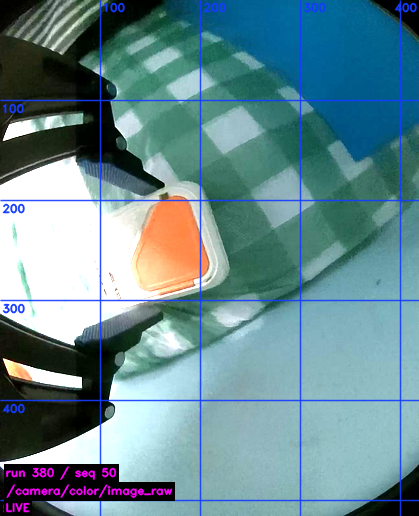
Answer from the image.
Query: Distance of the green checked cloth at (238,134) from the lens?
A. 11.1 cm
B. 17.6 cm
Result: A. 11.1 cm
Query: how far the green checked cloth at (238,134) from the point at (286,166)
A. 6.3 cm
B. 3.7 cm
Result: B. 3.7 cm
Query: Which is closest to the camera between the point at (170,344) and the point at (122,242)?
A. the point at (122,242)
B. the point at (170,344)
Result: A. the point at (122,242)
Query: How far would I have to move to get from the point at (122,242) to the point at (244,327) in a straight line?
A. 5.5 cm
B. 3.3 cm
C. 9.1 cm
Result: C. 9.1 cm
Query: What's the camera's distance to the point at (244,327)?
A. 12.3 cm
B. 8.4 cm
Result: A. 12.3 cm
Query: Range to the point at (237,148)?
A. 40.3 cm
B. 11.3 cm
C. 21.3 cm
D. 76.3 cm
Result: B. 11.3 cm
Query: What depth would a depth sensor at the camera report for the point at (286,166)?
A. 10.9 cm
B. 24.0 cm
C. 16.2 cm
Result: A. 10.9 cm
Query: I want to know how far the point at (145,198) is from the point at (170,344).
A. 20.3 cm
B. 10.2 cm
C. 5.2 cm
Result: B. 10.2 cm
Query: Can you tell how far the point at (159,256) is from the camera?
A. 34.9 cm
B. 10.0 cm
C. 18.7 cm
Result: B. 10.0 cm
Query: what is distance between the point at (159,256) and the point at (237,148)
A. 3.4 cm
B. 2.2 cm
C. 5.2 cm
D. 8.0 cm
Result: D. 8.0 cm
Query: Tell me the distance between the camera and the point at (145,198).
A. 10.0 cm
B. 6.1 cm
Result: A. 10.0 cm
